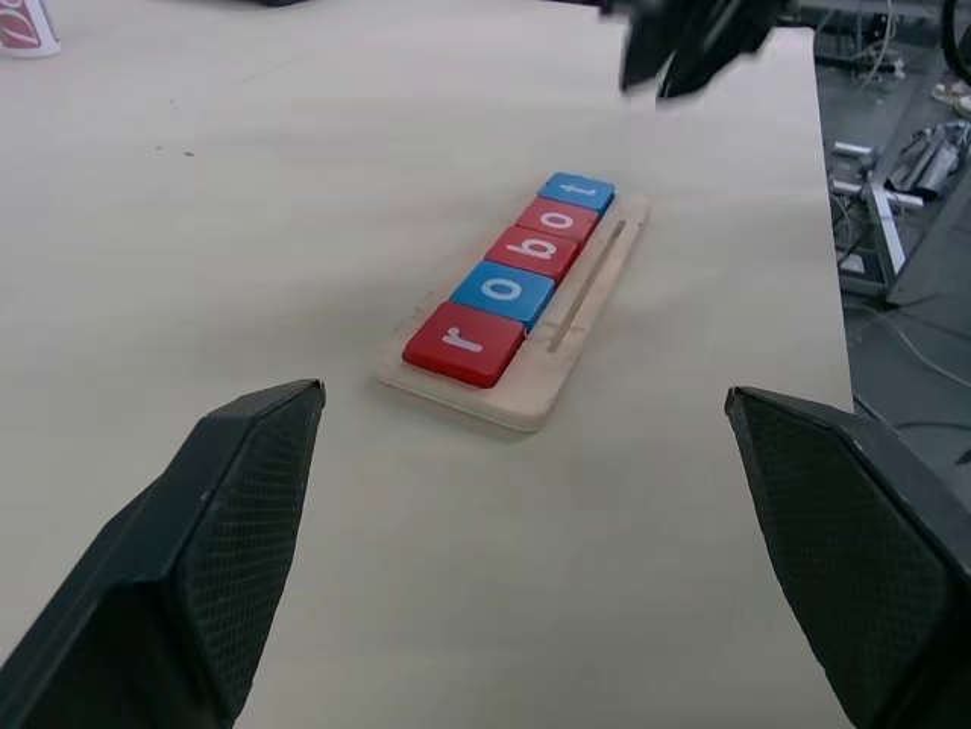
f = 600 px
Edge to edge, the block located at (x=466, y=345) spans 0.033 metres.
